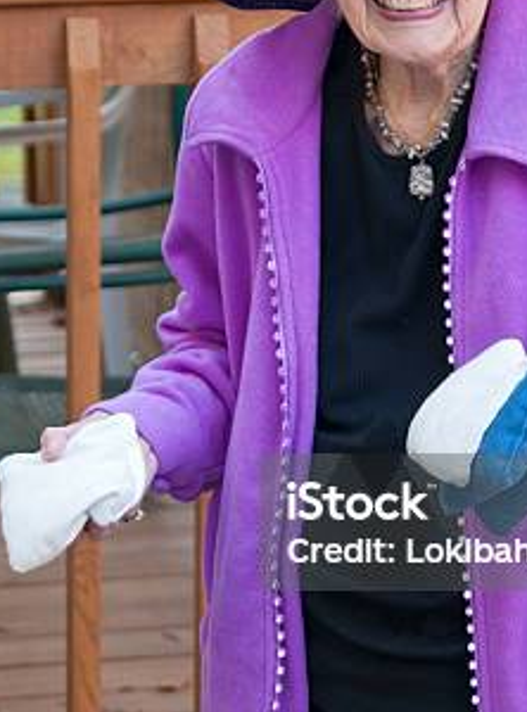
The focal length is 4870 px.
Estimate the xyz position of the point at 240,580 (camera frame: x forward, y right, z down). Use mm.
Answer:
(4389, -20, 202)

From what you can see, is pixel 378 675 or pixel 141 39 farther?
pixel 141 39

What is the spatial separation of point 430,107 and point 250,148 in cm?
17

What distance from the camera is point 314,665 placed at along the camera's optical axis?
434 centimetres

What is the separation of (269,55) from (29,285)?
2.86 meters

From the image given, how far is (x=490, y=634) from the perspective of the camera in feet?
13.6

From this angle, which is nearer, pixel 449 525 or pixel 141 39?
pixel 449 525

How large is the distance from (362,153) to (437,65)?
14 centimetres

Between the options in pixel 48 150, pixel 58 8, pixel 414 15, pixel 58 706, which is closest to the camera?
pixel 414 15

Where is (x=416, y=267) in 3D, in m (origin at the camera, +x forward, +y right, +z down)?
(4.21, 0.13, -0.08)

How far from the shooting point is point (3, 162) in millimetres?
21287

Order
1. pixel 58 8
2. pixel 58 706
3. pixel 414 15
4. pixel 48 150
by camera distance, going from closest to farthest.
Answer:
pixel 414 15 < pixel 58 8 < pixel 58 706 < pixel 48 150

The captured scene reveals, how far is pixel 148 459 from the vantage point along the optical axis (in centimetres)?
423

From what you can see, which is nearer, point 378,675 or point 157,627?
point 378,675

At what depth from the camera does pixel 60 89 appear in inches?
252

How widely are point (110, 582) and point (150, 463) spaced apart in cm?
456

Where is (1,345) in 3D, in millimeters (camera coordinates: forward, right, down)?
(9956, -536, -22)

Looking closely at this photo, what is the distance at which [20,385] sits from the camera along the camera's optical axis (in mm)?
8416

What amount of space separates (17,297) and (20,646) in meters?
4.78

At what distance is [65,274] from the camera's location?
688cm

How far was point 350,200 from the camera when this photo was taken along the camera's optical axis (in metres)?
4.32

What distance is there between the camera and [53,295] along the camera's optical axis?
12588 mm

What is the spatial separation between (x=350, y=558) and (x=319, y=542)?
38 millimetres
